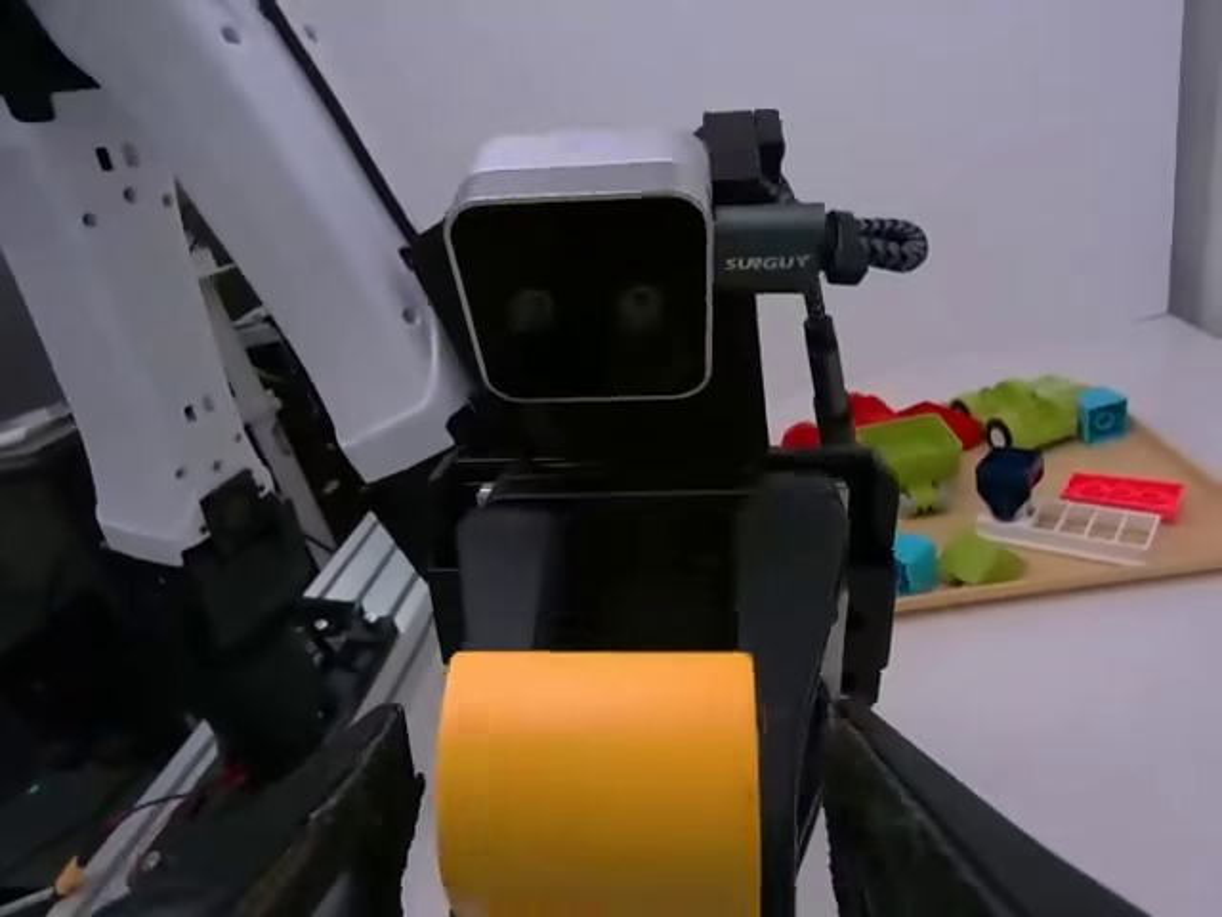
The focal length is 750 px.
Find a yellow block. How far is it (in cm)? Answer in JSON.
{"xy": [600, 772], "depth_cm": 7.1}
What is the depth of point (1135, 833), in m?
0.306
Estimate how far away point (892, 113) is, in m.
0.687
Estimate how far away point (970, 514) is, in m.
0.523
